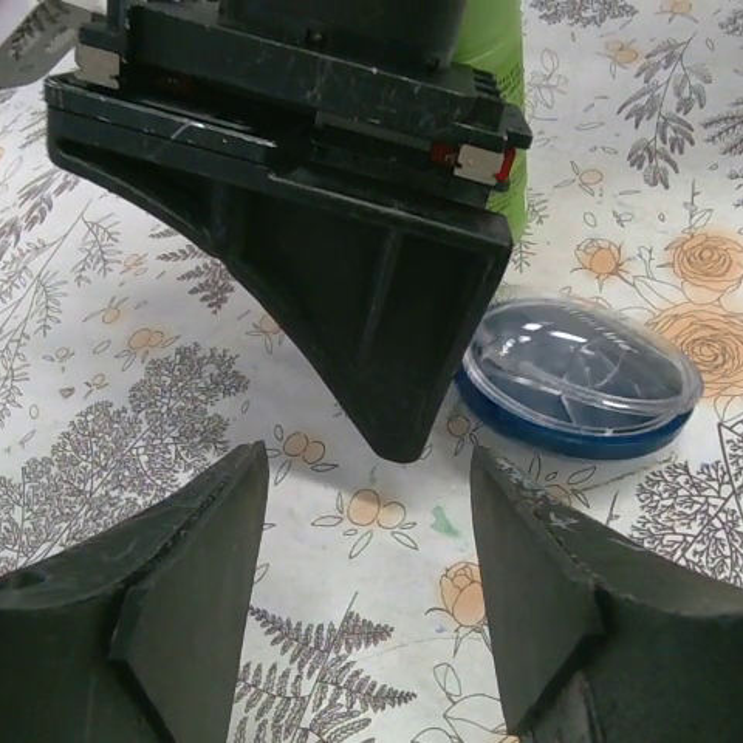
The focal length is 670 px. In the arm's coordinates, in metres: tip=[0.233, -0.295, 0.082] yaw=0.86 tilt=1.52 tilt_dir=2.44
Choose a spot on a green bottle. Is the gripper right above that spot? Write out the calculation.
Green bottle: at (488, 53)
Where the gripper would land: (417, 574)
Gap right in the image ≈ 0.041 m
Gap up in the image ≈ 0.117 m
Image right, in the arm's axes = (cos(yaw), sin(yaw)) = (cos(0.86), sin(0.86)) = (0.652, 0.758)
Image up, in the arm's axes = (-sin(yaw), cos(yaw)) = (-0.758, 0.652)
Move = gap right * image right + gap up * image up = 0.041 * (0.652, 0.758) + 0.117 * (-0.758, 0.652) = (-0.062, 0.107) m
Target = tip + move = (0.233, -0.295) + (-0.062, 0.107) = (0.171, -0.188) m
Distance to move = sqrt((-0.062)^2 + 0.107^2) = 0.124 m
Lined up (within 0.02 m)? 0.124 >= 0.02, so no
